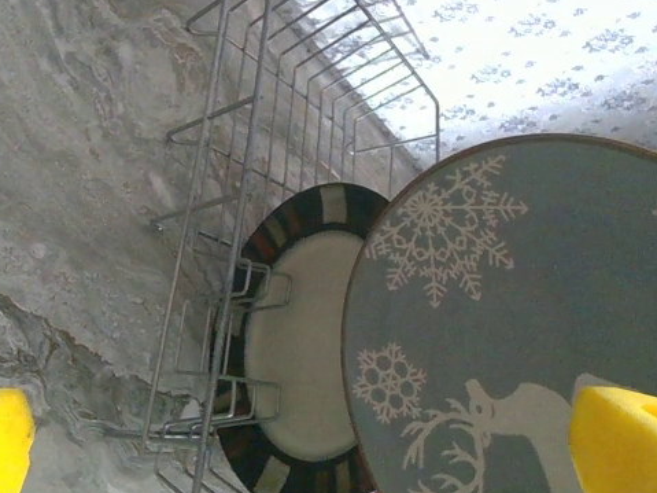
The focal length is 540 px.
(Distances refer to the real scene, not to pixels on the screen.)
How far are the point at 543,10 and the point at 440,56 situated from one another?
4.91 inches

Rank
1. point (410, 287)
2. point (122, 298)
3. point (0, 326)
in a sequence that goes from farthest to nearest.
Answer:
point (122, 298) → point (0, 326) → point (410, 287)

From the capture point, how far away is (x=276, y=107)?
1.857 feet

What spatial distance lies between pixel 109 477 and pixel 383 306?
232 millimetres

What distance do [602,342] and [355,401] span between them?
128 millimetres

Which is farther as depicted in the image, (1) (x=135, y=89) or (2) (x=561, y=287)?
(1) (x=135, y=89)

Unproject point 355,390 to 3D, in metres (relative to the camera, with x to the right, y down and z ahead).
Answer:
(0.014, 0.078, 0.298)

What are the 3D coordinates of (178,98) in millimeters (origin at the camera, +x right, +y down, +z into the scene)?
(-129, -127, 449)

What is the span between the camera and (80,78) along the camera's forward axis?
1.213 ft

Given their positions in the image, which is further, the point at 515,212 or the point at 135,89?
the point at 135,89

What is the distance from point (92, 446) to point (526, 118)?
65.4 centimetres

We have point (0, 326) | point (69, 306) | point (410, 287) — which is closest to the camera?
point (410, 287)

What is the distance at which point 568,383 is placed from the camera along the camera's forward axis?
0.24 meters

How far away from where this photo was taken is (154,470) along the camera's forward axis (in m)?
0.40

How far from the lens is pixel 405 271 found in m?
0.28

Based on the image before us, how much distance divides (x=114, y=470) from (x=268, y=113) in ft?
1.17

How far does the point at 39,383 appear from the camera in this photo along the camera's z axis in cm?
32.9

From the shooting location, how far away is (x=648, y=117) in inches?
28.09

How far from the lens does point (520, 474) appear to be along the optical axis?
0.830 ft

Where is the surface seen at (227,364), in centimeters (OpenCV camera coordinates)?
(-8.3, 9.6, 44.1)

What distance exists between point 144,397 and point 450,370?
0.780ft

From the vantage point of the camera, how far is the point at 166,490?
1.329ft

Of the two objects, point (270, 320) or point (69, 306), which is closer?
point (69, 306)
